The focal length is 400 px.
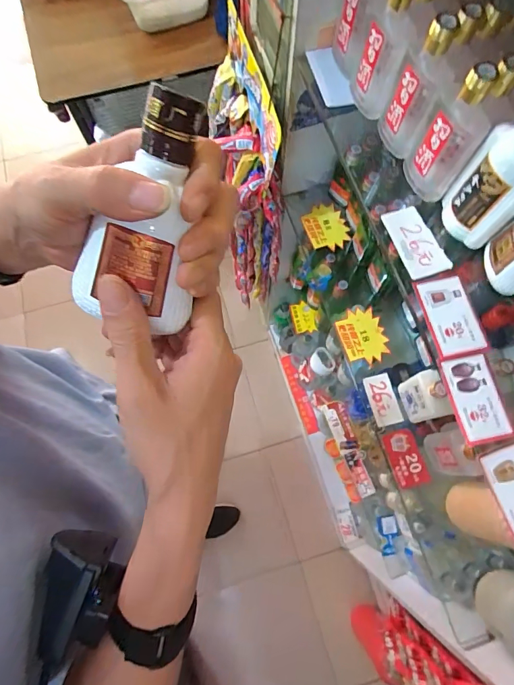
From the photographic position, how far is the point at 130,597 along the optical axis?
0.810ft

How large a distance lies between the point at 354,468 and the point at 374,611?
0.600 m

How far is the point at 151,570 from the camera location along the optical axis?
24.3cm

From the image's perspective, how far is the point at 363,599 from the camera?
53.74 inches

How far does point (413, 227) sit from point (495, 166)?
103 mm

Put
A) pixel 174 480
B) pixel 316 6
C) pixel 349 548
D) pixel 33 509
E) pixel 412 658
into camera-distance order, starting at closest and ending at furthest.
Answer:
pixel 174 480 → pixel 33 509 → pixel 316 6 → pixel 412 658 → pixel 349 548

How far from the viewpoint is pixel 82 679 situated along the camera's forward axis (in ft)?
0.872

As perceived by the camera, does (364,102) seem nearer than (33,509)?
No

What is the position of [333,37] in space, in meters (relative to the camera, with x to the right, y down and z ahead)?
(0.101, -0.403, 0.522)

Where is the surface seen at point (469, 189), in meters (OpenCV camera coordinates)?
(0.222, -0.160, 0.413)

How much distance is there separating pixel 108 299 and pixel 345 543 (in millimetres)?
1387

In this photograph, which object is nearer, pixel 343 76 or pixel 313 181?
pixel 343 76

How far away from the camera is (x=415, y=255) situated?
0.445 m

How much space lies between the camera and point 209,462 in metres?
0.226

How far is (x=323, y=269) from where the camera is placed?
95.8cm

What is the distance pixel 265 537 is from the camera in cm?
148.1

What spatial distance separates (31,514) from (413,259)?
1.414 ft

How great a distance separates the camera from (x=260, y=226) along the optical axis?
0.924 m

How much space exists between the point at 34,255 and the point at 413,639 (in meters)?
1.022

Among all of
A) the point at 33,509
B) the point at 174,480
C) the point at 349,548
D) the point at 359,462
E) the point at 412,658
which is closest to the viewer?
the point at 174,480

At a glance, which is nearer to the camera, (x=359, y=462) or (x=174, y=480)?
(x=174, y=480)

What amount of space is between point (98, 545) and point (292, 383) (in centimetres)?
127.0

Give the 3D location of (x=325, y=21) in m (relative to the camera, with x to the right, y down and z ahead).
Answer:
(0.088, -0.411, 0.507)
